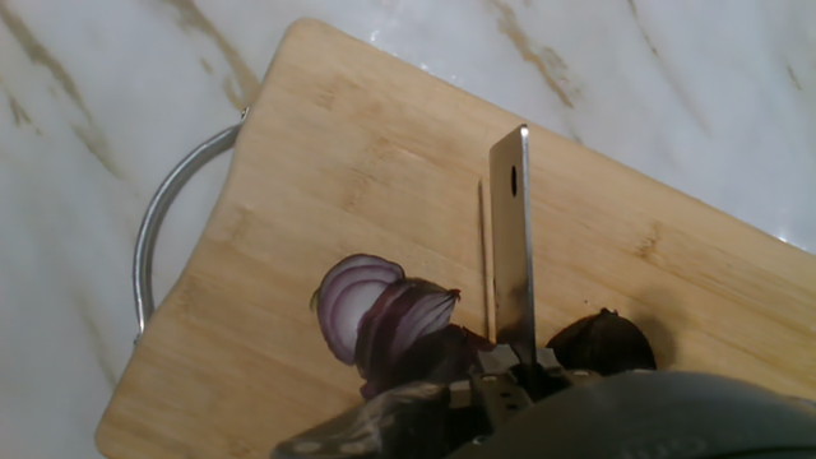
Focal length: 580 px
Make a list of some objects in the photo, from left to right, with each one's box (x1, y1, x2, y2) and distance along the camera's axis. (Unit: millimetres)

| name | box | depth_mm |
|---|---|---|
| wooden cutting board | [96, 20, 816, 459] | 281 |
| sliced red onion | [316, 255, 404, 365] | 264 |
| dark red onion half | [547, 309, 657, 376] | 261 |

